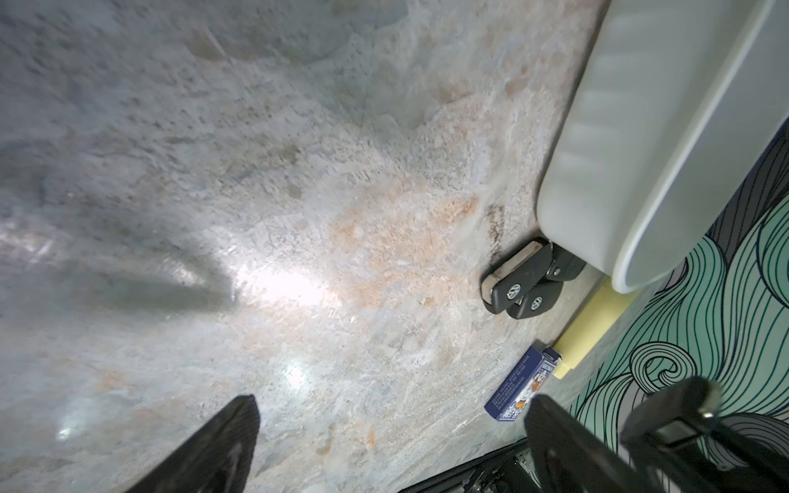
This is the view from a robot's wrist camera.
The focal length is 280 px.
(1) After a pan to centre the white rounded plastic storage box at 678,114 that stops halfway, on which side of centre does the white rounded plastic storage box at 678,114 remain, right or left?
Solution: right
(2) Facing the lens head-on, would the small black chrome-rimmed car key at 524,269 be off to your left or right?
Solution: left
